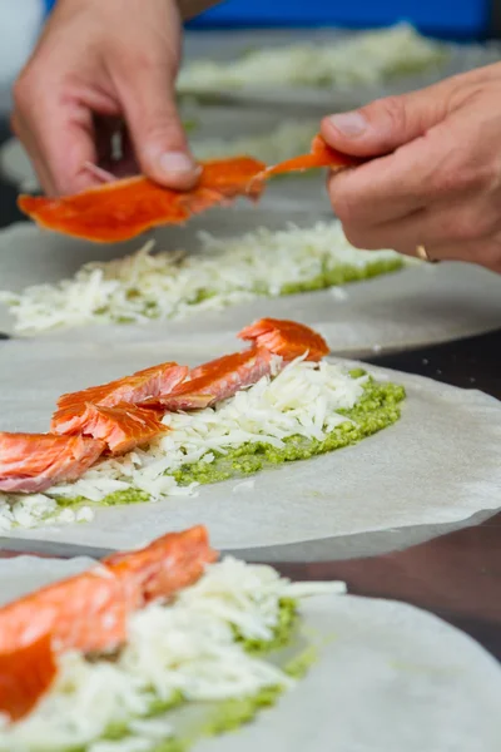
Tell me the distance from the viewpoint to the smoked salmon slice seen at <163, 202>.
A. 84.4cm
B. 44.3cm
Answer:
A
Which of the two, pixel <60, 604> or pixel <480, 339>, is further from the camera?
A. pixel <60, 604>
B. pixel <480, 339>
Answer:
B
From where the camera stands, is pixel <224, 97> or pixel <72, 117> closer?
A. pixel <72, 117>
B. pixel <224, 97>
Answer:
A
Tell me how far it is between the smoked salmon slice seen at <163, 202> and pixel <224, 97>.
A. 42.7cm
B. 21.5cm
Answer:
A
